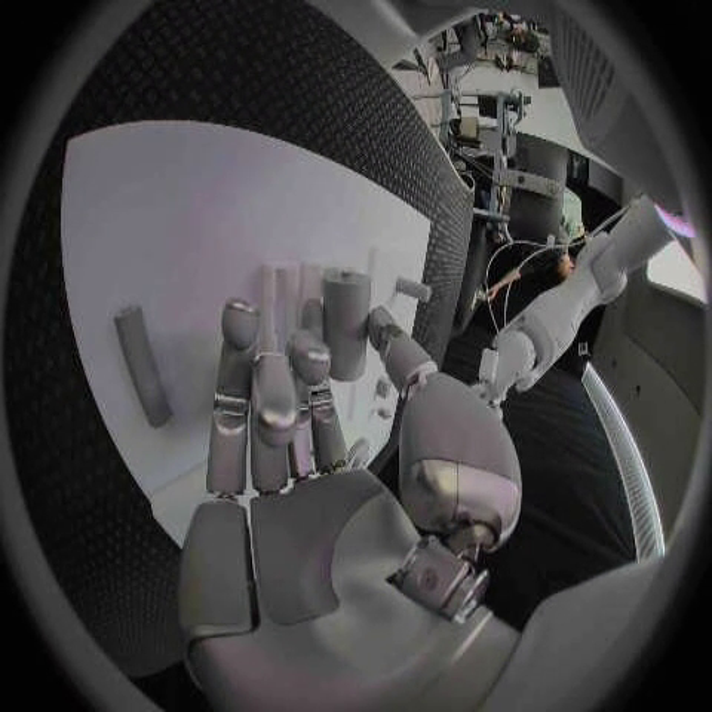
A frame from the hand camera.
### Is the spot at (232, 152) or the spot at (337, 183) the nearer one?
spot at (232, 152)

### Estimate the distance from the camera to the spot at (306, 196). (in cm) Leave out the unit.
11.8

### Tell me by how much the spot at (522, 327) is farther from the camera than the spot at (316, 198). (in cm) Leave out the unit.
17.8

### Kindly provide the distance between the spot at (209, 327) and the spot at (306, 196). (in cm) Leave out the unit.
9.2

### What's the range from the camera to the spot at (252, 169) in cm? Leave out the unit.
8.6

